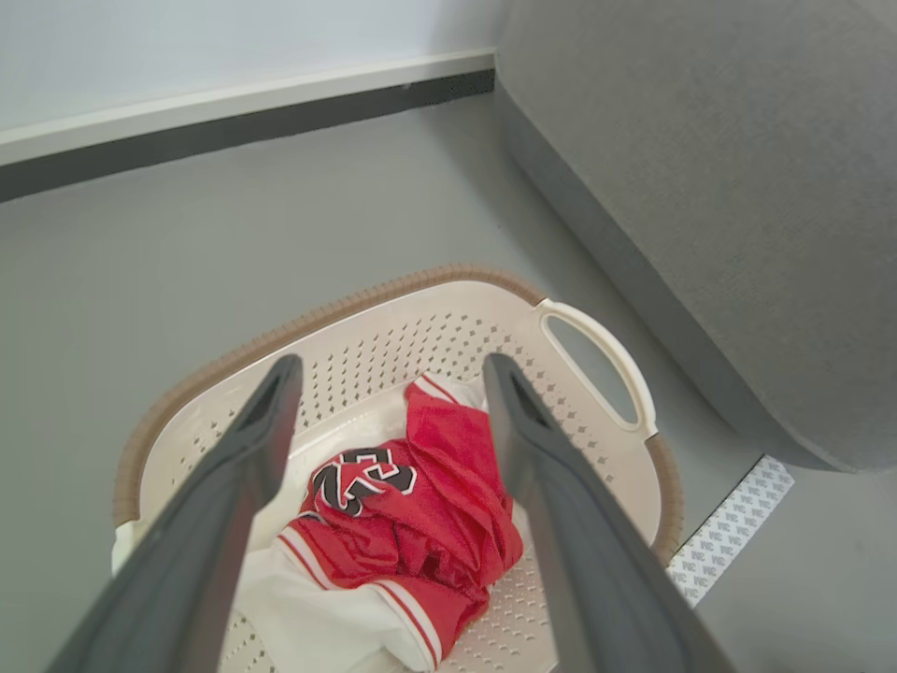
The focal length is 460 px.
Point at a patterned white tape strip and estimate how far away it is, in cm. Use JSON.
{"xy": [704, 557], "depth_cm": 39.7}
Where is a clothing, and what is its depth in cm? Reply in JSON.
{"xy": [397, 545], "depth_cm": 32.4}
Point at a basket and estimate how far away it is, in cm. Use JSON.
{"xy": [426, 323], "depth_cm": 34.8}
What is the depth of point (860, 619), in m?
0.393
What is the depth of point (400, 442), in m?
0.367
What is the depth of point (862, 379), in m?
0.304
